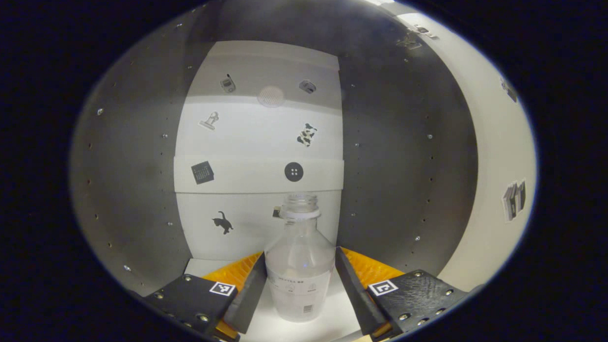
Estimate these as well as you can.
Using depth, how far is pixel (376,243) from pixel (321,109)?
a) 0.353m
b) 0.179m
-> a
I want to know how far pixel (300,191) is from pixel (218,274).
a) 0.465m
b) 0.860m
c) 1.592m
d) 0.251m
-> d
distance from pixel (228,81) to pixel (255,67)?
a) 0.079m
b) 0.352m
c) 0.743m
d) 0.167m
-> a
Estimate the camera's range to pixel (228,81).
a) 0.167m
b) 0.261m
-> b
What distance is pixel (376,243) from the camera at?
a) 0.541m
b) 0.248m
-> b
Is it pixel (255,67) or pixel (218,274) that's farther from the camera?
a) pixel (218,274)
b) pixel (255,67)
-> b
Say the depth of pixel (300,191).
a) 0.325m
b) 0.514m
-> a
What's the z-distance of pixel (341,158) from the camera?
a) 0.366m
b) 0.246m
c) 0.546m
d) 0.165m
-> a
